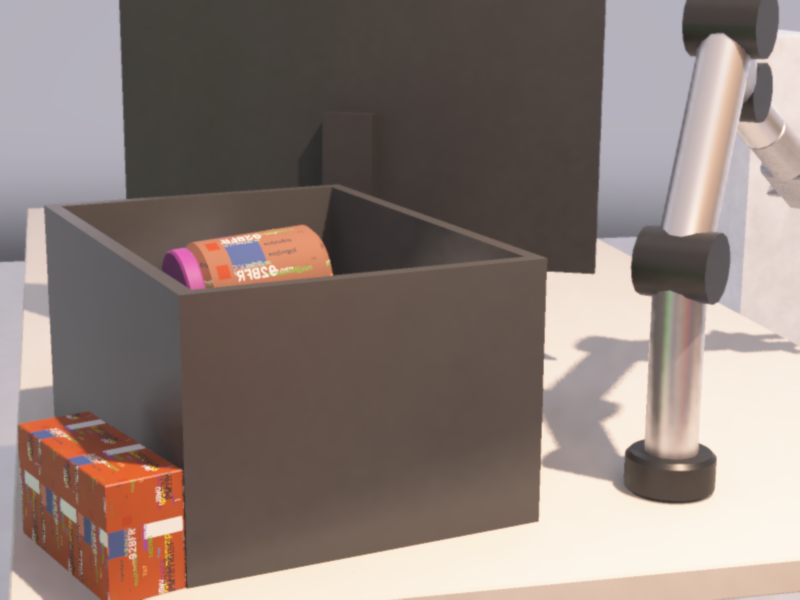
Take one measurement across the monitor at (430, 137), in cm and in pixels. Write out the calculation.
Actual size ≈ 53.8 cm
Opposite edges: (124, 137), (600, 137)
Apparent size = 600 - 124 = 476 px
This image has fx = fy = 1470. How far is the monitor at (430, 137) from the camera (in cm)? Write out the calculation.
Depth = focal length * actual size / apparent size = 1470 * 53.8 / 476 = 166.1 cm
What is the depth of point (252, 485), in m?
1.079
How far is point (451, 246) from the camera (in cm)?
126.6
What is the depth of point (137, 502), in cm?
103.6
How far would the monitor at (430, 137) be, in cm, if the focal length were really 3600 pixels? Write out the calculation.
Depth = focal length * actual size / apparent size = 3600 * 53.8 / 476 = 406.9 cm
